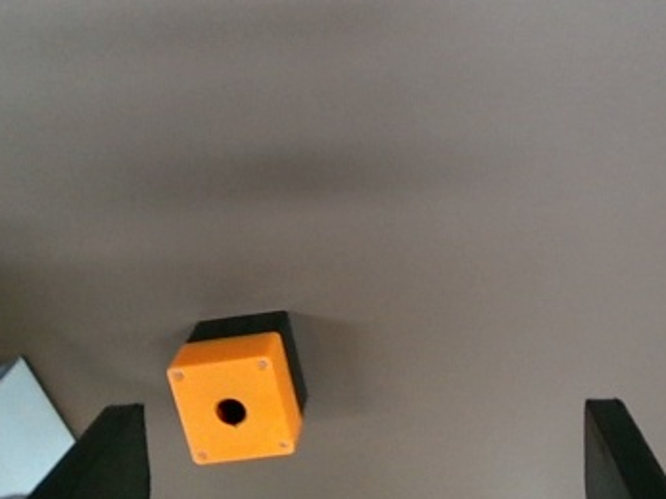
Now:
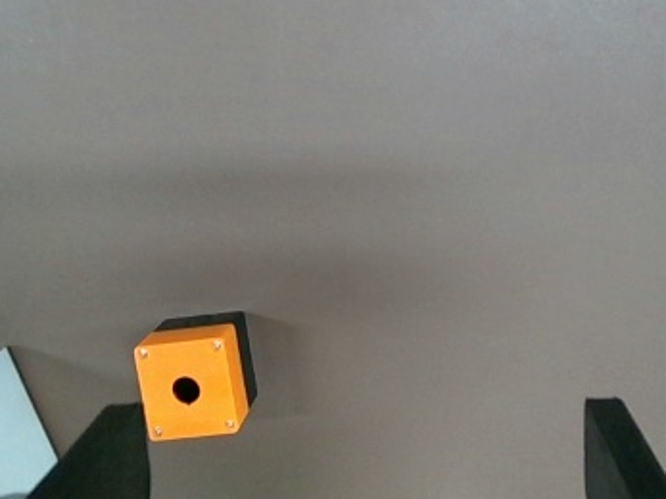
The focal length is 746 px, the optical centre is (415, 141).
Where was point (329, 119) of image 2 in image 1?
[377, 94]
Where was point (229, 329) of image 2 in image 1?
[274, 340]
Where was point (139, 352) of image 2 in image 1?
[173, 372]
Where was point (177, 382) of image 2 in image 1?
[220, 404]
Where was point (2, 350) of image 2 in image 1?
[20, 360]
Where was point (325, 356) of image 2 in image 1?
[382, 355]
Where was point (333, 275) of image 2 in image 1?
[388, 270]
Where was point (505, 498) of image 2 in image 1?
[583, 492]
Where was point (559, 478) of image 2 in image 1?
hidden
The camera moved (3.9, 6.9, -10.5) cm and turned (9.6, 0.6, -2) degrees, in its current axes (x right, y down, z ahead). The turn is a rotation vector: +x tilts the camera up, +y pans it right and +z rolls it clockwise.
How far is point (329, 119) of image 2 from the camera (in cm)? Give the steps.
In image 1: (377, 94)
Lens distortion: small
Corrected for the turn = (377, 94) rotated by (-9.6, -0.6, 2) degrees = (368, 218)
Disparity in y = 218 - 119 = 99 px
Pixels from centre = 218 - 141 = 77 px
Depth = (focal length * move down - pixels from centre * move ahead) / disparity = (746 * 6.9 - 77 * (-10.5)) / 99 = (5147.4 - (-808.5)) / 99 = 5955.9 / 99 = 60.2 cm
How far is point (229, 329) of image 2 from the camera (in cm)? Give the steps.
In image 1: (274, 340)
Lens distortion: small
Corrected for the turn = (274, 340) rotated by (-9.6, -0.6, 2) degrees = (247, 476)
Disparity in y = 476 - 329 = 147 px
Pixels from centre = 476 - 141 = 335 px
Depth = (focal length * move down - pixels from centre * move ahead) / disparity = (746 * 6.9 - 335 * (-10.5)) / 147 = (5147.4 - (-3517.5)) / 147 = 8664.9 / 147 = 58.9 cm
